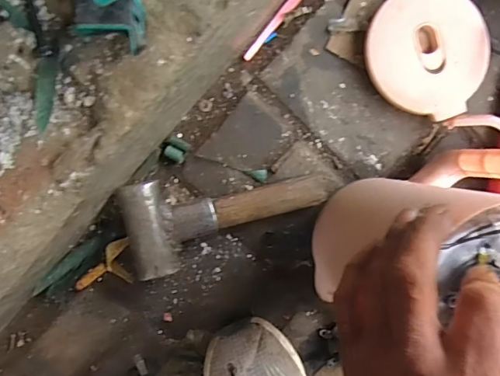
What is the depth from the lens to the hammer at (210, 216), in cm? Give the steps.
Opposite edges: (128, 236), (336, 182)
Physical size across the view ≈ 20.7 cm
Apparent size = √((336 − 128)² + (236 − 182)²) = 215 px
Focal length ≈ 440 px
Depth = focal length × physical size ÷ apparent size = 440 × 20.7 ÷ 215 = 42.4 cm
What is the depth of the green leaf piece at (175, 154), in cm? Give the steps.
Opposite edges: (164, 149), (184, 159)
Physical size across the view ≈ 2.2 cm
Apparent size = √((184 − 164)² + (159 − 149)²) = 22 px
Depth = focal length × physical size ÷ apparent size = 440 × 2.2 ÷ 22 = 44.0 cm
